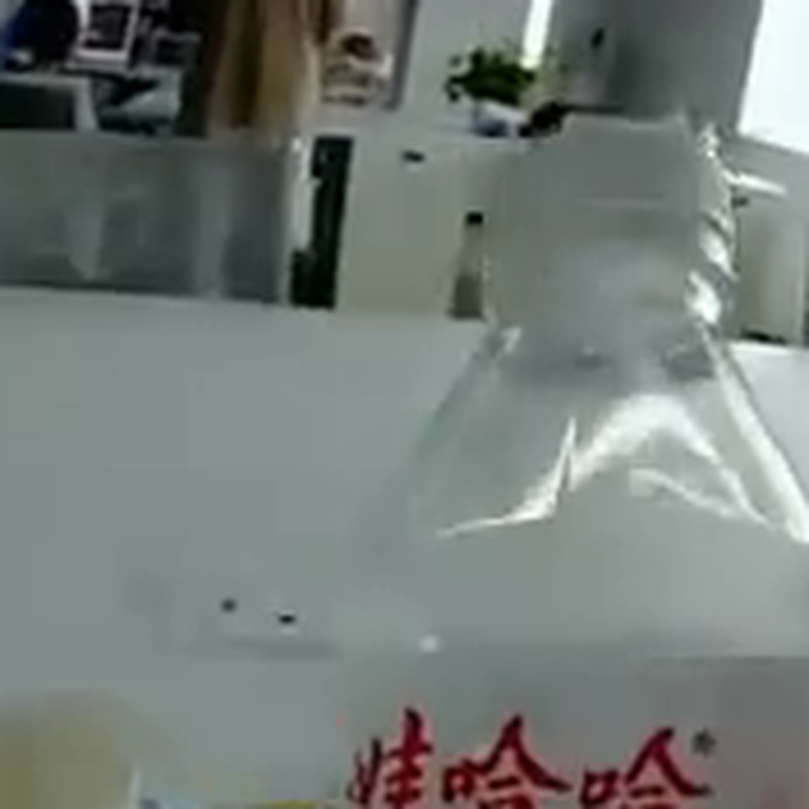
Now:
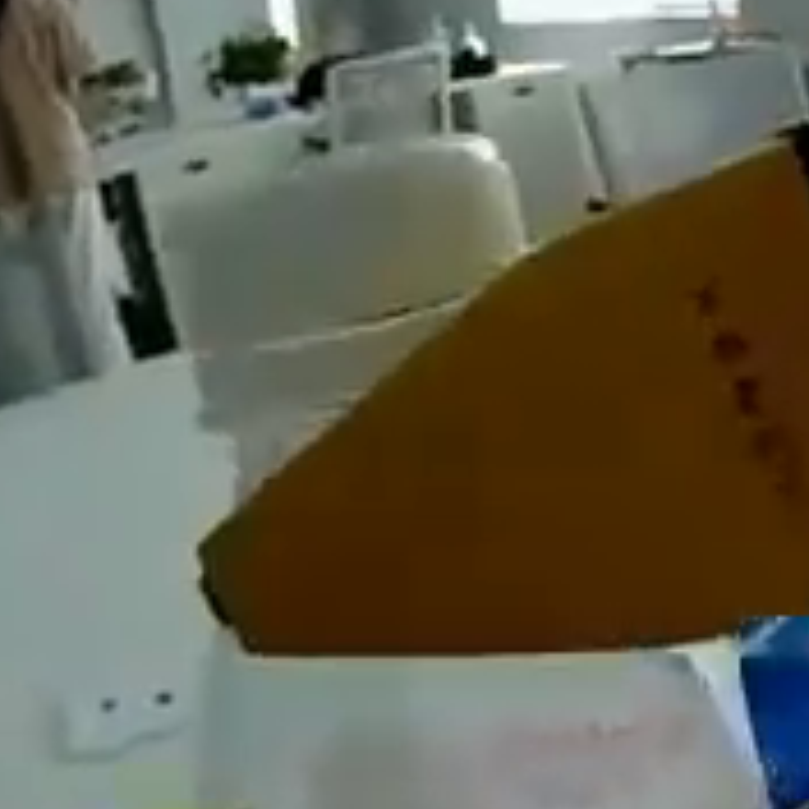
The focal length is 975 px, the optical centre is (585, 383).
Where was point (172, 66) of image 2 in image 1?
[415, 57]
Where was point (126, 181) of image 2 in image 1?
[341, 145]
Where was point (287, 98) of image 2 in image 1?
[518, 126]
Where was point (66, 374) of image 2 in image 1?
[239, 292]
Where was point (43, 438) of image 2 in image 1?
[217, 341]
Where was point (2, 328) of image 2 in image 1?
[185, 230]
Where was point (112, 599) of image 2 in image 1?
[252, 511]
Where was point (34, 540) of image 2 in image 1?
[185, 428]
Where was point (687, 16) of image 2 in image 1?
out of view
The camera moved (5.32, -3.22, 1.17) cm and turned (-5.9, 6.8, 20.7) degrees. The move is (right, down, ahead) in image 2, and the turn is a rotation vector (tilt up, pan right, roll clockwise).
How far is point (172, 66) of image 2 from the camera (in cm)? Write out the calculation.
Same point in image 1: (415, 57)
Lens distortion: too large to triangulate
Estimated depth ≈ 504.0 cm
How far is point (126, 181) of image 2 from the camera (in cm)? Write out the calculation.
Same point in image 1: (341, 145)
Lens distortion: too large to triangulate
Estimated depth ≈ 281.4 cm
